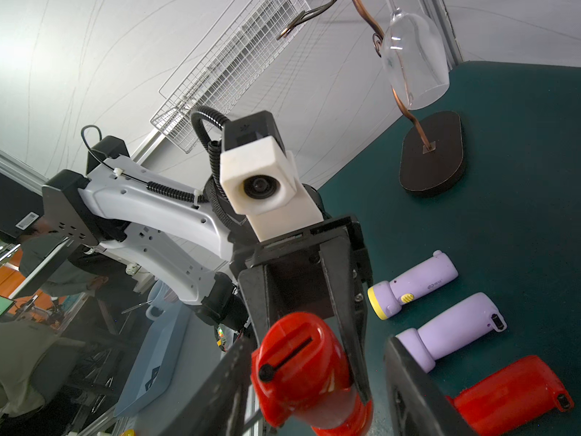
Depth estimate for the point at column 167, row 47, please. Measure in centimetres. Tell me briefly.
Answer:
Estimated at 59.2 cm.
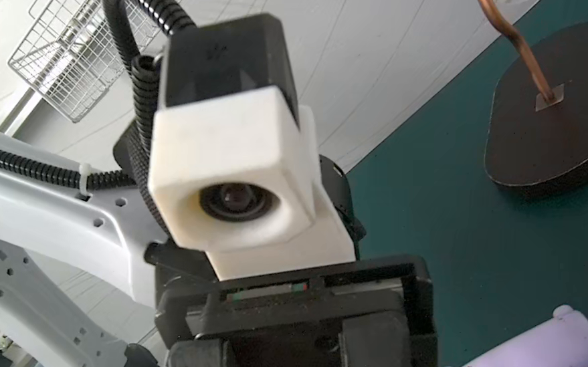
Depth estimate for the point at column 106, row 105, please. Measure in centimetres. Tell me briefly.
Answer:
Estimated at 69.9 cm.
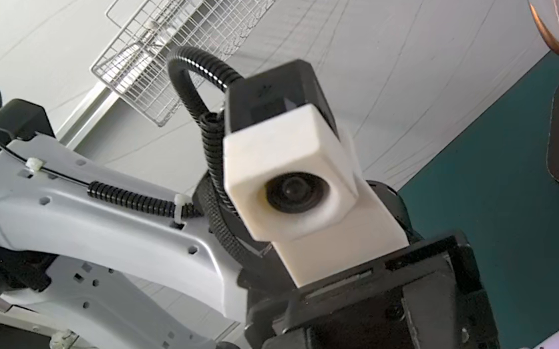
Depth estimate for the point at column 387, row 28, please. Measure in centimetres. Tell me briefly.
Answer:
Estimated at 60.7 cm.
